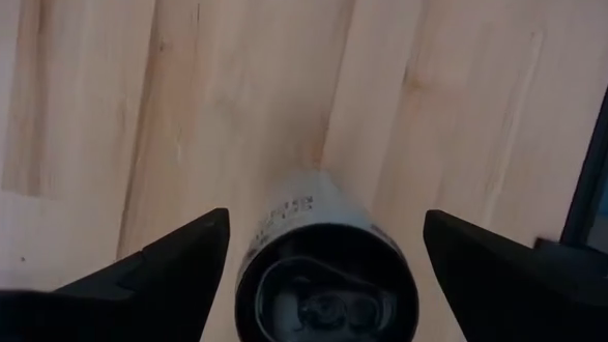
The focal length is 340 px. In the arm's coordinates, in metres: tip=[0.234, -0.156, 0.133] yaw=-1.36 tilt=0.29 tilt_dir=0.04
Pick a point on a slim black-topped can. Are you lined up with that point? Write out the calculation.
Slim black-topped can: pixel (325, 295)
Going straight down, the gripper lands at: (330, 226)
Gap right in the image ≈ -0.004 m
Gap up in the image ≈ -0.017 m
Image right, in the arm's axes = (cos(yaw), sin(yaw)) = (cos(-1.36), sin(-1.36)) = (0.209, -0.978)
Image up, in the arm's axes = (-sin(yaw), cos(yaw)) = (0.978, 0.209)
Move = gap right × image right + gap up × image up = -0.004 × (0.209, -0.978) + (-0.017) × (0.978, 0.209) = (-0.017, 0.000) m
Goal = tip + move = (0.234, -0.156) + (-0.017, 0.000) = (0.217, -0.156) m
Distance to move = √((-0.017)² + 0.000²) = 0.017 m
Lined up (within 0.02 m)? 0.017 < 0.02, so yes
